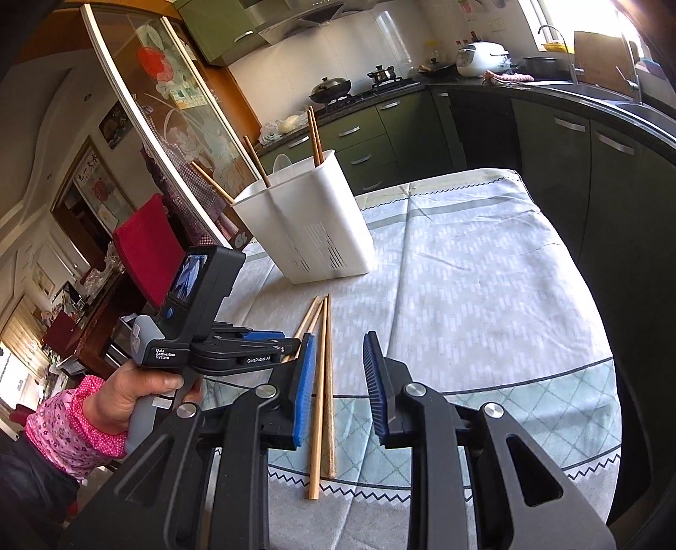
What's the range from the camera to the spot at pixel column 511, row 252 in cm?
25.9
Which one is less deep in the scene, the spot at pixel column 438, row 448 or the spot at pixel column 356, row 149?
spot at pixel column 438, row 448
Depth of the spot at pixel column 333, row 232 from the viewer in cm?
30.4
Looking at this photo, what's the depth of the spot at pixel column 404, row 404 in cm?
7.5
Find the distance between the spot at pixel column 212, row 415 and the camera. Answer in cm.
6.8
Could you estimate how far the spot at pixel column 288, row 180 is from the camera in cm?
26.0
